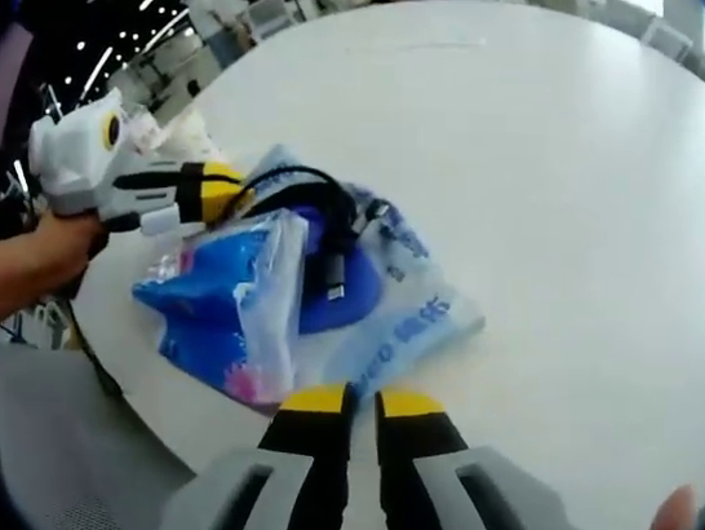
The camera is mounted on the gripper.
[INFO] nearer the camera, the spot at 480,128 or the spot at 354,498: The spot at 354,498.
[INFO] depth at the spot at 340,164: 22 cm.
[INFO] the spot at 537,113 z distance from camera: 19 cm.
[INFO] distance camera to the spot at 544,295: 13 cm.
[INFO] the spot at 480,128 to the spot at 537,113 straight line: 7 cm.
[INFO] 3D dist the spot at 340,164 to the spot at 371,177: 4 cm.
